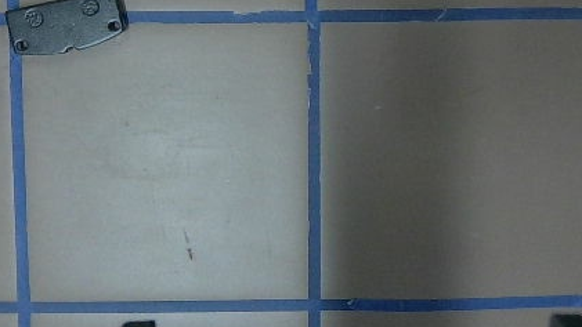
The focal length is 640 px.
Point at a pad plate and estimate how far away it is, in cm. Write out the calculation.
Position in the image: (68, 26)
Endpoints: (10, 37), (127, 12)
Apparent size = sqrt((127 - 10)^2 + (37 - 12)^2) = 120 px
Physical size ≈ 9.3 cm
Distance = focal length * physical size / apparent size = 640 * 9.3 / 120 = 49.6 cm
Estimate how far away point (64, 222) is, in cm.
52.7
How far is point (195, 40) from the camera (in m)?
0.52
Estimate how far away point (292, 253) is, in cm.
53.0
